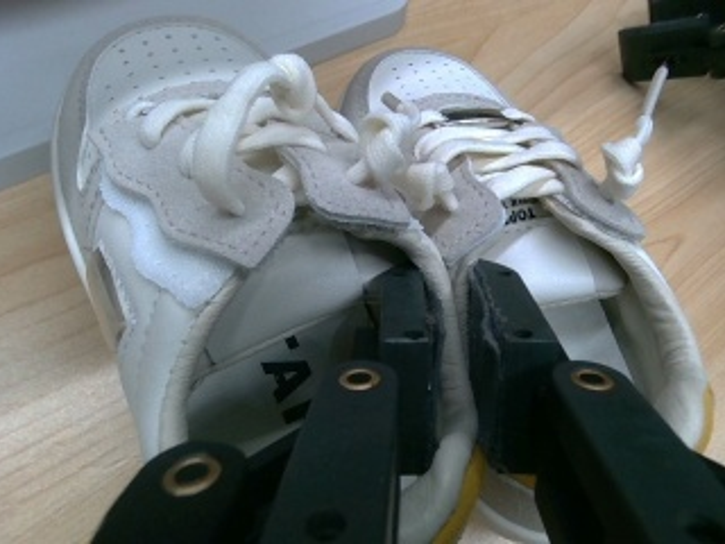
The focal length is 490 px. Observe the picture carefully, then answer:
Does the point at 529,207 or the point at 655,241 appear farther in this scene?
the point at 655,241

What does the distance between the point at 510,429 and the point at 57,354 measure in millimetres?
139

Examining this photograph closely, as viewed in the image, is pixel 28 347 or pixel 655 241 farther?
pixel 655 241

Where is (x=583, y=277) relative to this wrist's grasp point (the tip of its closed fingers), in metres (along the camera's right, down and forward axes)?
(0.035, -0.006, 0.001)

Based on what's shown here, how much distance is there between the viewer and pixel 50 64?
0.629 feet

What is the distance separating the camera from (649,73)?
22.4 centimetres

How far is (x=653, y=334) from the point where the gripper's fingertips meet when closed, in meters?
0.053

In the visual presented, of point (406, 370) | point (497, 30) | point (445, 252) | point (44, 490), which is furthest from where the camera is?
point (497, 30)

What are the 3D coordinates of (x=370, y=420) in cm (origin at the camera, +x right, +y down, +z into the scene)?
(0.1, 1.9, 6.3)

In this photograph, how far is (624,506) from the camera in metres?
0.048

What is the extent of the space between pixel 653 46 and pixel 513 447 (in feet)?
0.717

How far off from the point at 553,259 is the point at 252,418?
76mm

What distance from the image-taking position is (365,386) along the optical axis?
6.9 centimetres

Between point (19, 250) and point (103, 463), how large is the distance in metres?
0.076

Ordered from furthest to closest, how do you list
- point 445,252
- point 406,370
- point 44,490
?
point 44,490, point 445,252, point 406,370

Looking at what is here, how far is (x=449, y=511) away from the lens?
79mm

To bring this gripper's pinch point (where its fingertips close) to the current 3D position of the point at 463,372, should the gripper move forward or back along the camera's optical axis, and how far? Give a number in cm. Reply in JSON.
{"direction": "back", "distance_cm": 1.8}

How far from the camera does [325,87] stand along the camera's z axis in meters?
0.211

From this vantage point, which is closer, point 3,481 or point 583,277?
point 583,277

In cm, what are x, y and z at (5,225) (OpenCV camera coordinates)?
(-11.8, -1.5, 17.1)

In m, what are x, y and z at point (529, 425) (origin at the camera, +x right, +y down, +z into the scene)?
(0.027, 0.024, 0.077)

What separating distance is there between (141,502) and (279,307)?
0.046 meters

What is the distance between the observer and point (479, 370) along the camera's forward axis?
88mm

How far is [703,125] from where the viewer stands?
229 mm

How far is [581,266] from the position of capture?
0.378 feet

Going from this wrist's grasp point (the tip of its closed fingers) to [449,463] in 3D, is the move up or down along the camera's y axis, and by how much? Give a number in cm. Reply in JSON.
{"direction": "down", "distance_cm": 2.5}

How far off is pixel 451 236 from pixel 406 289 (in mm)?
18
